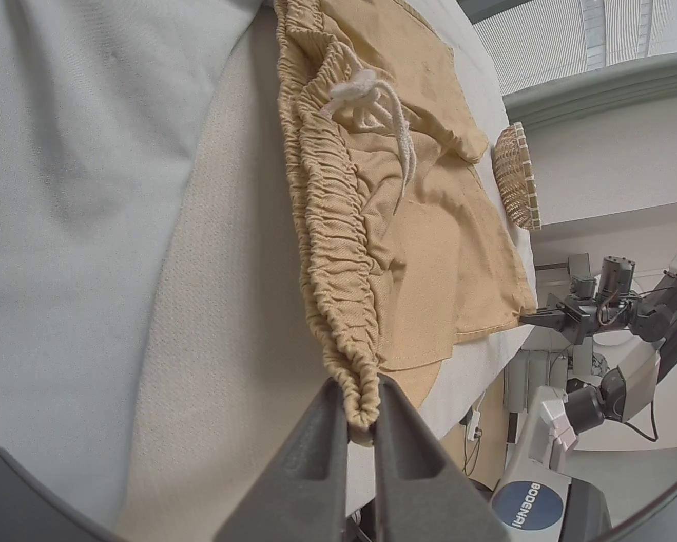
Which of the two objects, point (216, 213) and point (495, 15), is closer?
point (216, 213)

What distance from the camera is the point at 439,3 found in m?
0.446

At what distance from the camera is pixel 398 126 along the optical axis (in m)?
0.132

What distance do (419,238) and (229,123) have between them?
7.31 inches

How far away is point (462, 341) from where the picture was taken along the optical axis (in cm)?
31.1

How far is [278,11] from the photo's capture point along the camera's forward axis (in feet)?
0.391

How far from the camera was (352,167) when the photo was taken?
12.0cm

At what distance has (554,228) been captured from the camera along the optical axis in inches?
65.13

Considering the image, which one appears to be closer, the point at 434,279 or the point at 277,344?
the point at 277,344

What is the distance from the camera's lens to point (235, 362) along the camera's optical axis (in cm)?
12.2

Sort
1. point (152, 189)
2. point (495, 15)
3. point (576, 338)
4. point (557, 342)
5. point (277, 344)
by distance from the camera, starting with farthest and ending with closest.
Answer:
point (557, 342), point (495, 15), point (576, 338), point (277, 344), point (152, 189)

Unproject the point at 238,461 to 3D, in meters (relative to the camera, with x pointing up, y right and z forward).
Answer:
(-0.097, -0.051, 0.117)

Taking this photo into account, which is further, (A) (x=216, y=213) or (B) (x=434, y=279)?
(B) (x=434, y=279)

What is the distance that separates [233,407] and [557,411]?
56.3cm

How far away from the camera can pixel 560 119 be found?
1343mm

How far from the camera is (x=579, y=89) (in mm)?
1031

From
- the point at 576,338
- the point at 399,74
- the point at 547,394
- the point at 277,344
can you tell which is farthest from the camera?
the point at 547,394

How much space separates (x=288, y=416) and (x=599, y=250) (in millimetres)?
2738

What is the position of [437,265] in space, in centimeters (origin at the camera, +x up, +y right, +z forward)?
(0.4, 10.0, 25.8)

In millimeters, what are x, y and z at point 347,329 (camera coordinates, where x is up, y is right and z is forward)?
(-20, 3, 93)

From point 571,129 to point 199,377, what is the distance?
7.879ft

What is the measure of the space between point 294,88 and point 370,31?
0.486 feet

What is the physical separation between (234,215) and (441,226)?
215 millimetres
